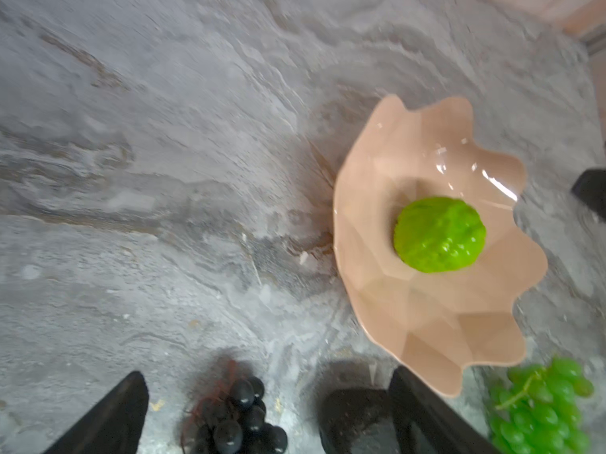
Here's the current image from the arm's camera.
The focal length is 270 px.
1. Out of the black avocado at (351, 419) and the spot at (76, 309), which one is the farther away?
The black avocado at (351, 419), by depth.
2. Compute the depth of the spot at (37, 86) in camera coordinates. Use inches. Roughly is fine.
7 in or so.
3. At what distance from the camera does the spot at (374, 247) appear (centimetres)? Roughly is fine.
About 30 cm.
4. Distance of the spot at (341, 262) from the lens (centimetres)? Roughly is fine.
Approximately 22 cm.
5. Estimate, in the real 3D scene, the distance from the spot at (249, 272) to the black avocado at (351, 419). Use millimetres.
137 mm or so.
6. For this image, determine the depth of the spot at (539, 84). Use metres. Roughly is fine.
Close to 0.50 m.
